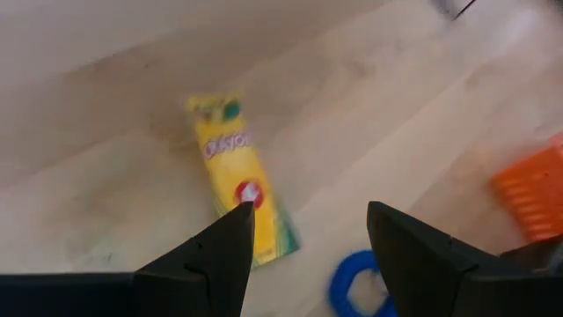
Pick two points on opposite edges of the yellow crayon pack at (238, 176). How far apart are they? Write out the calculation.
Real span: about 2.7 cm
Edge pixels: (213, 187), (262, 166)
Span in pixels = sqrt((262 - 213)^2 + (187 - 166)^2) = 53 px
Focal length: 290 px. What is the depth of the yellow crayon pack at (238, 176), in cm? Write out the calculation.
Depth = focal length * real span / span in pixels = 290 * 2.7 / 53 = 14.8 cm
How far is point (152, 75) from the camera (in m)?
0.169
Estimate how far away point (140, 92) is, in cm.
16.3
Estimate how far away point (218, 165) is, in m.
0.142
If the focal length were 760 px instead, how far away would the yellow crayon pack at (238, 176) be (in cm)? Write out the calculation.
Depth = focal length * real span / span in pixels = 760 * 2.7 / 53 = 38.7 cm
